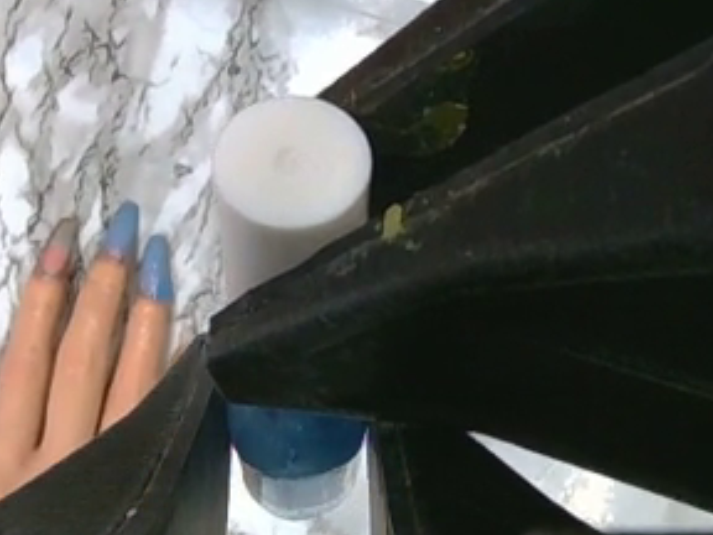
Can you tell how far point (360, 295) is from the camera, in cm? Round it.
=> 8 cm from the camera.
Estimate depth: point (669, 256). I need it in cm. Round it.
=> I'd estimate 6 cm.
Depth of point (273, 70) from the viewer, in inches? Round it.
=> I'd say 14 in.
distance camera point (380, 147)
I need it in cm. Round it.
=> 10 cm, roughly.
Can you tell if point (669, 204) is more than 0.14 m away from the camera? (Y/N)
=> N
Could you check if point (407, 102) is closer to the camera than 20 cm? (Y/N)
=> Y
